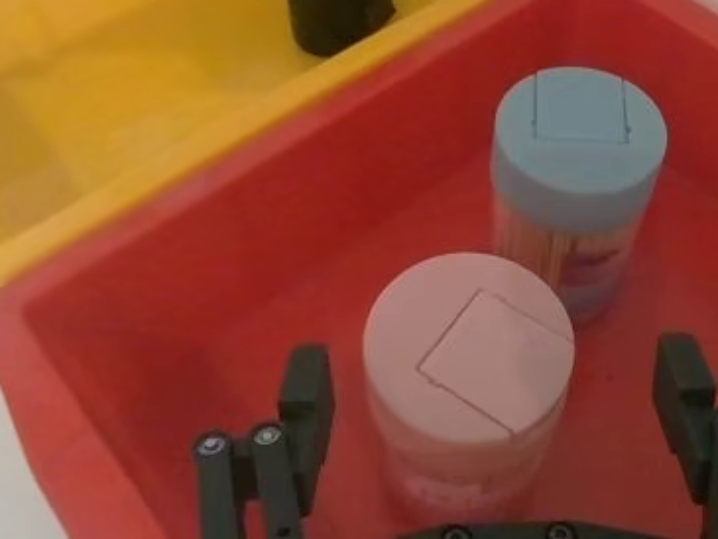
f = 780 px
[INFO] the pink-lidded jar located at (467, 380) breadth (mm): 46
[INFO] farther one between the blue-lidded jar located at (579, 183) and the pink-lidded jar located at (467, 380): blue-lidded jar
